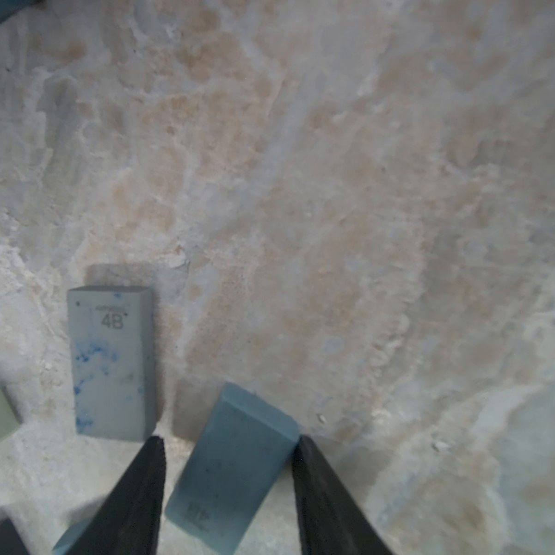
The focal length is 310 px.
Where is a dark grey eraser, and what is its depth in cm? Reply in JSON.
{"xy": [110, 313], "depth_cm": 9.3}
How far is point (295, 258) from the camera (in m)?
0.091
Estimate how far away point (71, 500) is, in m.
0.116
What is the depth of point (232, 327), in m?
0.097
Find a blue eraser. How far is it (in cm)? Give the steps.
Position in the image: (249, 436)
Endpoints: (194, 449), (267, 492)
Apparent size = √((267 - 194)² + (492 - 449)²) = 85 px
Real size ≈ 2.4 cm
Depth = focal length × real size / apparent size = 310 × 2.4 / 85 = 8.8 cm
